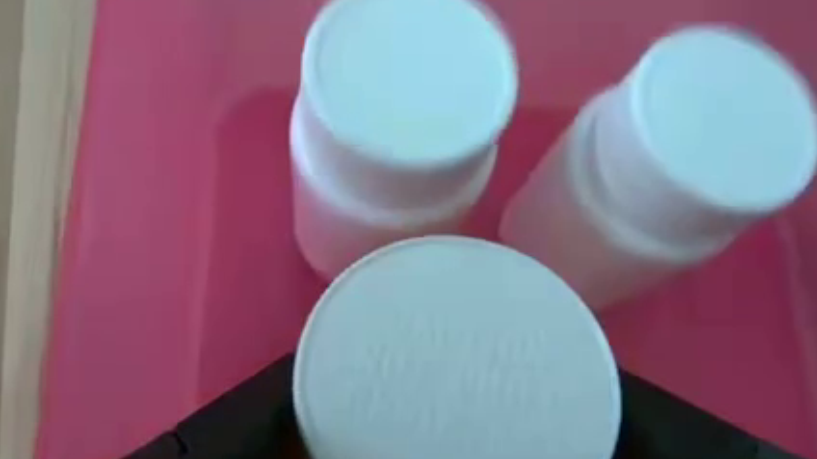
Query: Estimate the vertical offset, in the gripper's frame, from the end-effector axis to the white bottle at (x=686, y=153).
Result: It's 0.04m up in the gripper's frame.
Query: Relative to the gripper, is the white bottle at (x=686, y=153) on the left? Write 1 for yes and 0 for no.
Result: 0
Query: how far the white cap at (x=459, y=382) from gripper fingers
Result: Around 0.03m to the white cap at (x=459, y=382).
